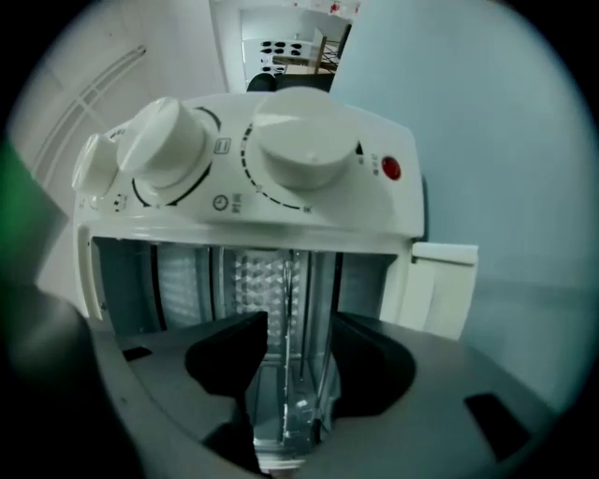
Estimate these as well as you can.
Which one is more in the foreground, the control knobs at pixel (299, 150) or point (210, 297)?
control knobs at pixel (299, 150)
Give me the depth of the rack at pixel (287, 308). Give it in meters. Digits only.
0.31
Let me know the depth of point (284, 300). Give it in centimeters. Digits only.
31
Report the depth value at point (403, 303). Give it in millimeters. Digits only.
64
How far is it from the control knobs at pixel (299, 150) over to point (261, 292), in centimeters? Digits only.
31
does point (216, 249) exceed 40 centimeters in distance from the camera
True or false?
False
